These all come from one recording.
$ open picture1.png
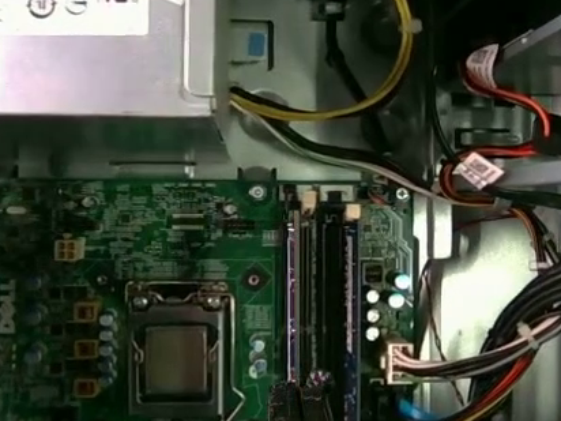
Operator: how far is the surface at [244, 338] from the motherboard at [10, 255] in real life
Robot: 0.122 m.
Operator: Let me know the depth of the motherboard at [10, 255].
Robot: 0.261 m.
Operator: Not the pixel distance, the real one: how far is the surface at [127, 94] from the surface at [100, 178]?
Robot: 0.149 m.
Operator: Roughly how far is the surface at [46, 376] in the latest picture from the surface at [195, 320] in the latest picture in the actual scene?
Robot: 0.078 m.
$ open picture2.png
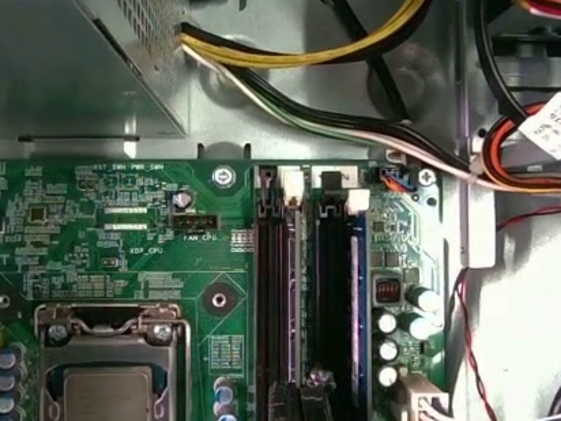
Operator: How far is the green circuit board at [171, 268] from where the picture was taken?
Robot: 0.189 m.
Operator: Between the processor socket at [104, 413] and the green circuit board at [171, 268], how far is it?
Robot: 0.053 m.
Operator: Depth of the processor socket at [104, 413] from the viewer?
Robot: 0.182 m.
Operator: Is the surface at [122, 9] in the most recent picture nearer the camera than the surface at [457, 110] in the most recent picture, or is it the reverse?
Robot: The surface at [122, 9] in the most recent picture.
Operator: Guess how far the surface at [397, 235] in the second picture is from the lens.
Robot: 0.195 m.
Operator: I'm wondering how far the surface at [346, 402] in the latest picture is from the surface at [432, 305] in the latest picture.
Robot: 0.044 m.
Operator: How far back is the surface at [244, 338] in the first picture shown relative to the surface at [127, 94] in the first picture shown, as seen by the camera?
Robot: 0.143 m.
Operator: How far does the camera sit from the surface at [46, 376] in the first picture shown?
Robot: 0.262 m.
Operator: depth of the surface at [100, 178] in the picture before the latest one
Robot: 0.265 m.
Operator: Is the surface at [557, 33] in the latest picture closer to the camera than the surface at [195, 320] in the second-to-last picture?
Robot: Yes.
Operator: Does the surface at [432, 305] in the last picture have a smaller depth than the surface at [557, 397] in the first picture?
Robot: Yes.
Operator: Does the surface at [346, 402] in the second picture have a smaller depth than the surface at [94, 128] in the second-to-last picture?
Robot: No.
